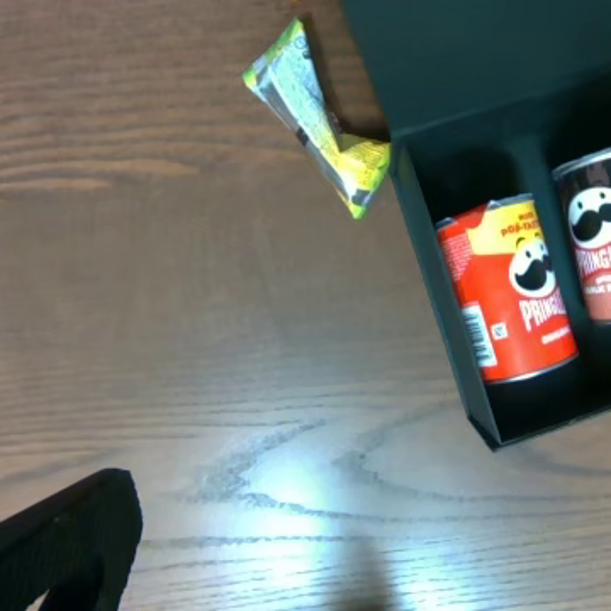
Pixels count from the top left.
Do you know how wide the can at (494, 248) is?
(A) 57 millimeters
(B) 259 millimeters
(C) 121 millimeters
(A) 57 millimeters
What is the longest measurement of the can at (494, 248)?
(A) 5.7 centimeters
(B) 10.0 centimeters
(B) 10.0 centimeters
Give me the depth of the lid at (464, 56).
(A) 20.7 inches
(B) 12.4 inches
(B) 12.4 inches
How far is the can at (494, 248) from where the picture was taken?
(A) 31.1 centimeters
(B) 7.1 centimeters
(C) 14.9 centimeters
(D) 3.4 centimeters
(A) 31.1 centimeters
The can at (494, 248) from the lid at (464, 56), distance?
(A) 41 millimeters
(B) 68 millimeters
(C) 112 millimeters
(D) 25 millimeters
(C) 112 millimeters
